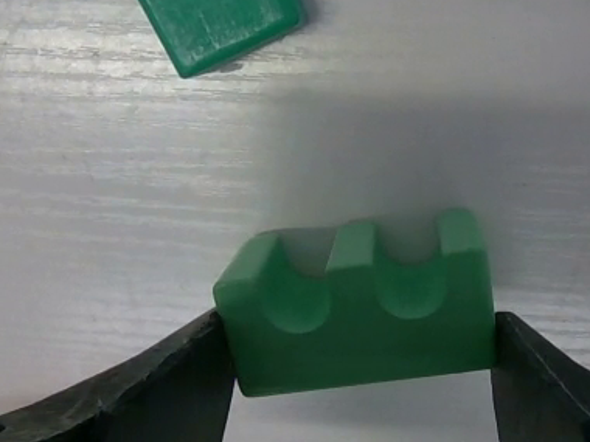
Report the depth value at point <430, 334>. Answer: 0.129 m
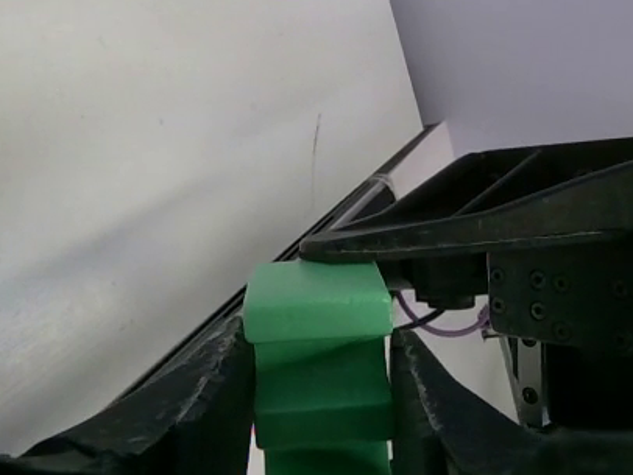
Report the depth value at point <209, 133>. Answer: 0.465 m
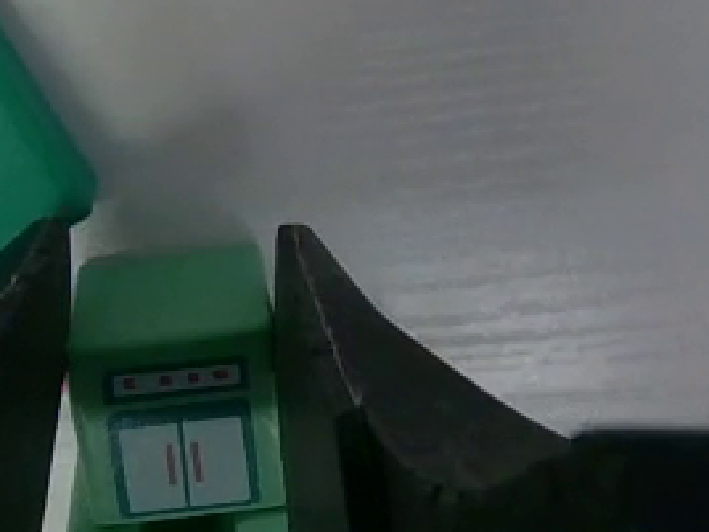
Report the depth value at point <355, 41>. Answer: 0.158 m
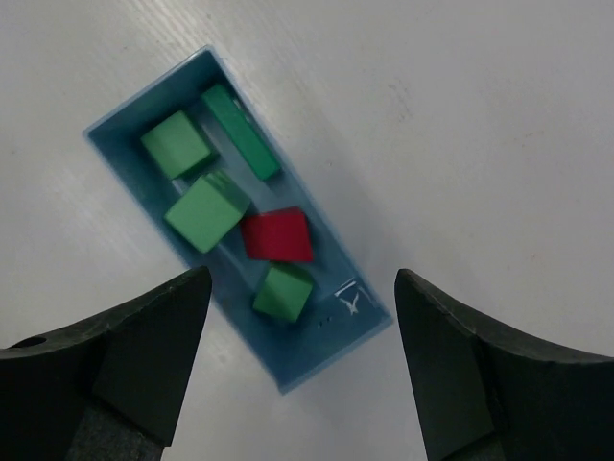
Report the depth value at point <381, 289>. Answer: 0.279 m
